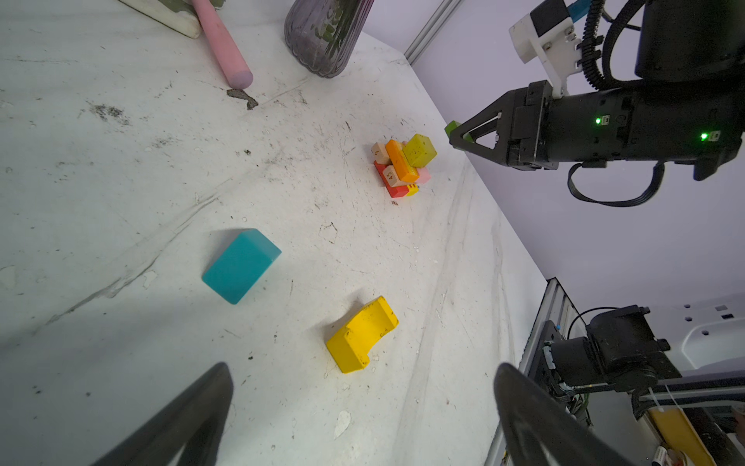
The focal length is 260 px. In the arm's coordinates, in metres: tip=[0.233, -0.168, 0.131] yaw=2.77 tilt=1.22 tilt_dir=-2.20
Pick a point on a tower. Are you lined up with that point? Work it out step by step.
Tower: pixel (403, 165)
Where the gripper would land, going straight down: (256, 414)
Gap right in the picture ≈ 0.116 m
Gap up in the picture ≈ 0.266 m
Picture right, in the arm's axes = (cos(yaw), sin(yaw)) = (cos(2.77), sin(2.77)) = (-0.932, 0.363)
Picture up, in the arm's axes = (-sin(yaw), cos(yaw)) = (-0.363, -0.932)
Move = gap right × picture right + gap up × picture up = 0.116 × (-0.932, 0.363) + 0.266 × (-0.363, -0.932) = (-0.205, -0.206) m
Goal = tip + move = (0.233, -0.168) + (-0.205, -0.206) = (0.028, -0.374) m
Length of the move = √((-0.205)² + (-0.206)²) = 0.291 m
Lined up (within 0.02 m)? 0.291 ≥ 0.02, so no
